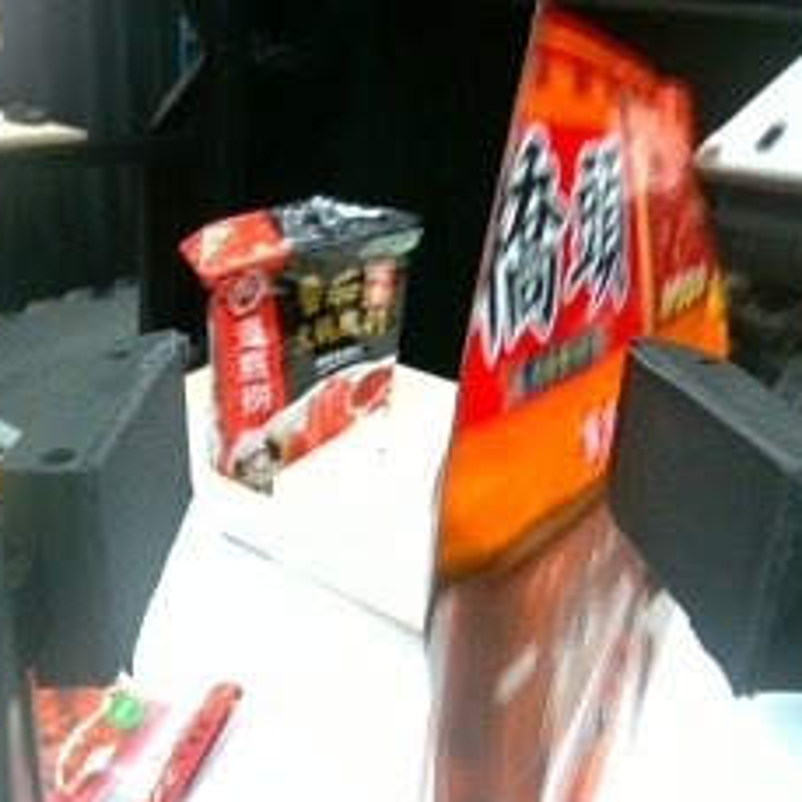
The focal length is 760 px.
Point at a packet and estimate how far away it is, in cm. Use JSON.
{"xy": [299, 264], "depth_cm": 43.4}
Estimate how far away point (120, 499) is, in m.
0.08
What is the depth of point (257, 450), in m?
0.46
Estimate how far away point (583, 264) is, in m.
0.15
